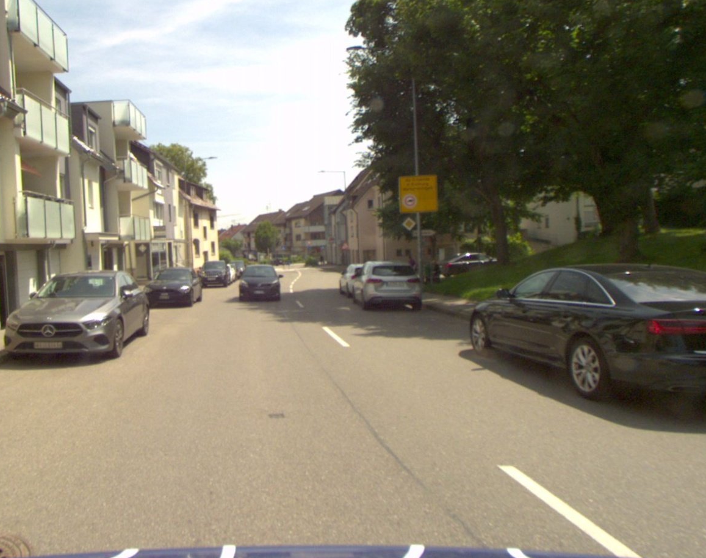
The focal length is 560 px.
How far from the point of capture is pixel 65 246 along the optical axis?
19089 millimetres

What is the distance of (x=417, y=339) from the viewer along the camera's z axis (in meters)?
12.7

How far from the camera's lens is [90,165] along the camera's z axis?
20642 mm

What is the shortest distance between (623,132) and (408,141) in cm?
1106

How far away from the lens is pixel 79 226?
19416mm

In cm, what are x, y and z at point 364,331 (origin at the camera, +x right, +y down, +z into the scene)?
(10, 126, 1393)

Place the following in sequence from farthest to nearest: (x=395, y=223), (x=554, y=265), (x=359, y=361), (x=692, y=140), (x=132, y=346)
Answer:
(x=395, y=223) → (x=554, y=265) → (x=692, y=140) → (x=132, y=346) → (x=359, y=361)

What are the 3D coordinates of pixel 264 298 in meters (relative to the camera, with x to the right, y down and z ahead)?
(-3.85, 0.79, 22.69)

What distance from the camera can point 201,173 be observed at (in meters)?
66.6

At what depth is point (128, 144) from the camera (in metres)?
28.1

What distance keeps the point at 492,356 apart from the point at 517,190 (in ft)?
78.0

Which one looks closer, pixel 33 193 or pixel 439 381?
pixel 439 381

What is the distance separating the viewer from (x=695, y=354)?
5782 mm

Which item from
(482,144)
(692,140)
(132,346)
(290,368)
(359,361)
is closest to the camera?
(290,368)

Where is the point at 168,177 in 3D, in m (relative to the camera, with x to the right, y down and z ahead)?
(-13.56, -7.30, 38.13)

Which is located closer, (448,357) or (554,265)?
(448,357)

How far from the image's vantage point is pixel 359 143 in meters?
29.2

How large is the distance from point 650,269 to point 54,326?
17237mm

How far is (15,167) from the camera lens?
13.1 metres

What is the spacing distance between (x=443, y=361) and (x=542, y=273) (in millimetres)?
14254

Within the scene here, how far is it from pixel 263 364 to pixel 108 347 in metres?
2.56

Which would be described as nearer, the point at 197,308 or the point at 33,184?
the point at 33,184

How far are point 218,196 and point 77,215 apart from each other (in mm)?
49422
